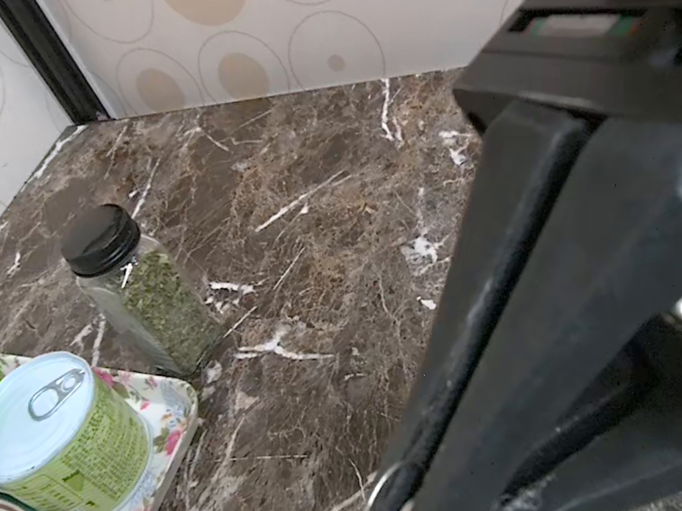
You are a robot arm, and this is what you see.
**How far does the camera sit from the herb jar?**
356mm

**Width of the herb jar please.**
52mm

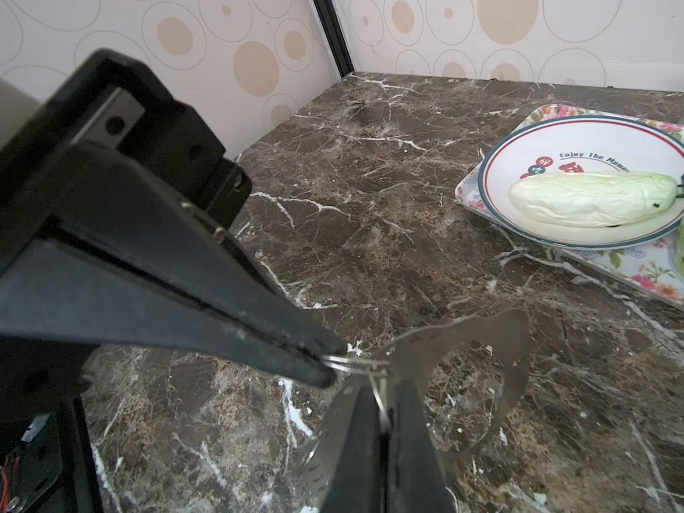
**How far does the camera sit from the plate?**
391mm

**Width of the pale vegetable please.**
46mm

